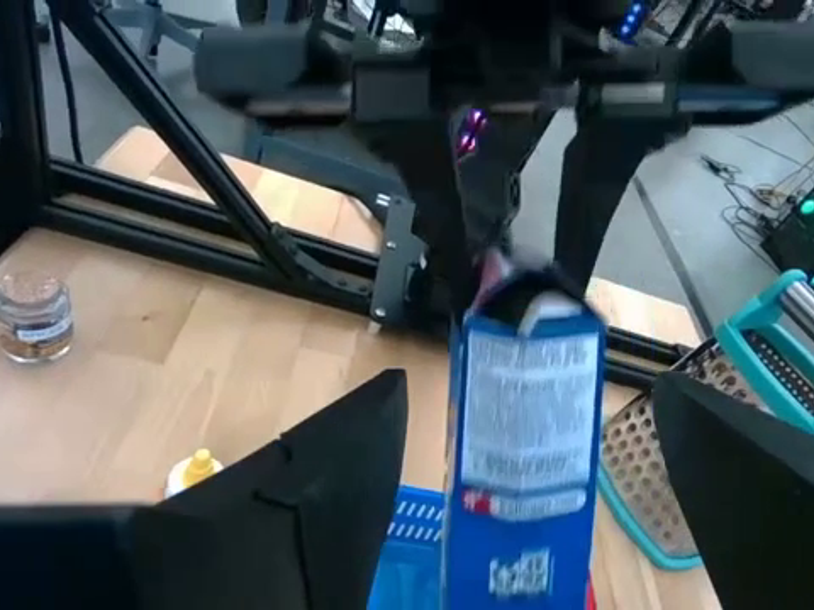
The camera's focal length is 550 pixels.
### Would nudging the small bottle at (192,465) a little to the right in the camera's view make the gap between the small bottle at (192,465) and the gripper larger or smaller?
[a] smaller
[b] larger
[a]

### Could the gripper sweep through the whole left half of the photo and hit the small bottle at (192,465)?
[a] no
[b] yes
[b]

